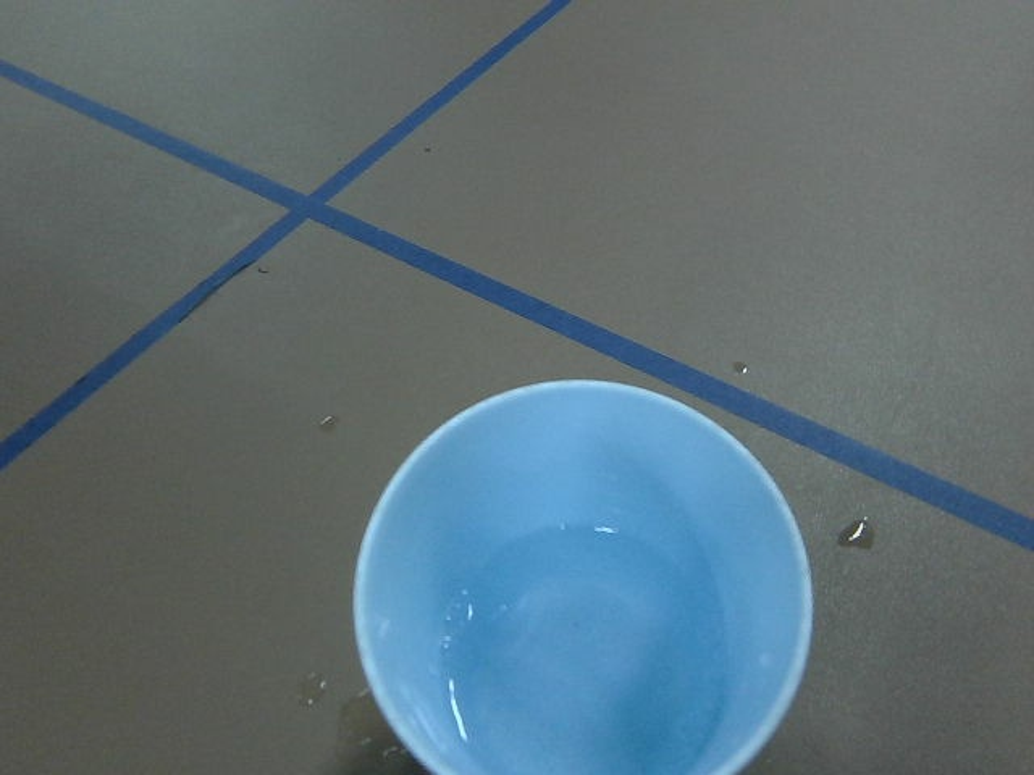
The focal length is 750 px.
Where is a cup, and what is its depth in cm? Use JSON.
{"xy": [584, 601], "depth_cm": 19.3}
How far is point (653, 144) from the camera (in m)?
0.329
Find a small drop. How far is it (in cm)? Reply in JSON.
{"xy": [860, 533], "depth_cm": 21.4}
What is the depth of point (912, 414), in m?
0.237
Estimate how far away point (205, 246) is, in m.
0.309
